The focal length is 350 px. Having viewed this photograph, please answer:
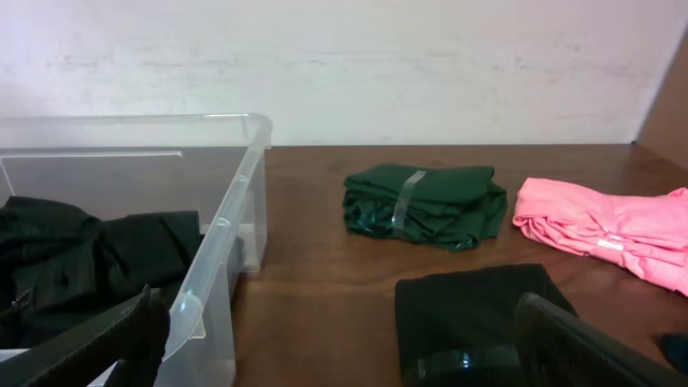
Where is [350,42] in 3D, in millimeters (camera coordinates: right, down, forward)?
(16, -233, 542)

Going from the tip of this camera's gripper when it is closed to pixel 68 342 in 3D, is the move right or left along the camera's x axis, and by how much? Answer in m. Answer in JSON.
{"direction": "left", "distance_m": 0.051}

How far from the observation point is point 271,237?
0.398 m

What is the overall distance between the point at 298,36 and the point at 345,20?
7.6cm

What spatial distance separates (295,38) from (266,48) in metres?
0.049

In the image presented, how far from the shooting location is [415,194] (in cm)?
37.8

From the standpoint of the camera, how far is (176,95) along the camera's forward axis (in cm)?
58.0

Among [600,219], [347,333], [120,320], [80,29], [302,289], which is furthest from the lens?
[80,29]

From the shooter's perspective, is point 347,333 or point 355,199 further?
point 355,199

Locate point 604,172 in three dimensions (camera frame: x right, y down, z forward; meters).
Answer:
(0.399, -0.030, 0.522)

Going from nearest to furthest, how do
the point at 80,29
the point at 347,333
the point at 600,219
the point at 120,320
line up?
the point at 120,320, the point at 347,333, the point at 600,219, the point at 80,29

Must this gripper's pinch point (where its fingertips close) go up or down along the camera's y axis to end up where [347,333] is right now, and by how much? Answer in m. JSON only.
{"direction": "down", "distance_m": 0.082}

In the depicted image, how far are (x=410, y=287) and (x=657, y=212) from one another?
0.277 meters

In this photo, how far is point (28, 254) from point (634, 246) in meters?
0.551

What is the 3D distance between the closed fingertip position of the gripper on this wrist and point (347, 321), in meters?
0.215

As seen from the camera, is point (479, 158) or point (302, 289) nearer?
point (302, 289)

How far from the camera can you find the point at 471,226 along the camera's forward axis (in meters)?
0.374

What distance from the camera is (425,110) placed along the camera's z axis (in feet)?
1.948

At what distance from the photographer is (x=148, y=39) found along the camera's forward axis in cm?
53.8

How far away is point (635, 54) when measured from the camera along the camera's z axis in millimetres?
550

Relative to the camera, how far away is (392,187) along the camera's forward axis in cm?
39.0

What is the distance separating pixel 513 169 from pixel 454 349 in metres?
0.396

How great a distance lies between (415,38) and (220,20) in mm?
299

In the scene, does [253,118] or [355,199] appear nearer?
[253,118]

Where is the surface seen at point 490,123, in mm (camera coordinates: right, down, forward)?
(261, -120, 604)

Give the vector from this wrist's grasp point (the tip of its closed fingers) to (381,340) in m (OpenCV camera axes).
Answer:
(0.033, 0.085, 0.186)

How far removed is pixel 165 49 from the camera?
546 millimetres
